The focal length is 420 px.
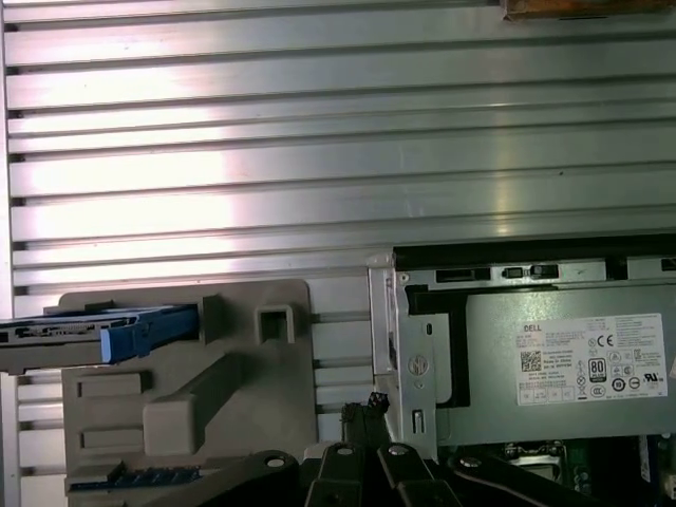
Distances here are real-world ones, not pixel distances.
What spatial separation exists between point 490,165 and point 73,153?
1.228ft

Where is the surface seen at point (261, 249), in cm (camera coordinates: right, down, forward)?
(-6.8, -0.7, 36.9)

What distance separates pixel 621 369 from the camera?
210 millimetres

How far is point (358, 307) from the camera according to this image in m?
0.367

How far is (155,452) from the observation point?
0.220 m

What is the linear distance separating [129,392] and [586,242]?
0.352 metres

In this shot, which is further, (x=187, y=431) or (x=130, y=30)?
(x=130, y=30)

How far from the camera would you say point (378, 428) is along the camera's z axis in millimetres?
144

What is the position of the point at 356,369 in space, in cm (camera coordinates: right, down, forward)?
(1.6, 9.7, 36.6)

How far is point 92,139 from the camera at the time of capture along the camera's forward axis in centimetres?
37.2

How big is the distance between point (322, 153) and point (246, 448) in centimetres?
26.5

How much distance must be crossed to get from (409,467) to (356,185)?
0.291 meters

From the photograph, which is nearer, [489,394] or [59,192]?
[489,394]

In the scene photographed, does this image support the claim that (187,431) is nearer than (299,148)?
Yes

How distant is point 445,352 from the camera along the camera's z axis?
7.81 inches

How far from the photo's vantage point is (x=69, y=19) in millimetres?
374

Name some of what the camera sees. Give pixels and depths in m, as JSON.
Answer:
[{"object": "disk", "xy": [107, 333], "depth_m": 0.204}]

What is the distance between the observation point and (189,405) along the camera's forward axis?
22.4 centimetres
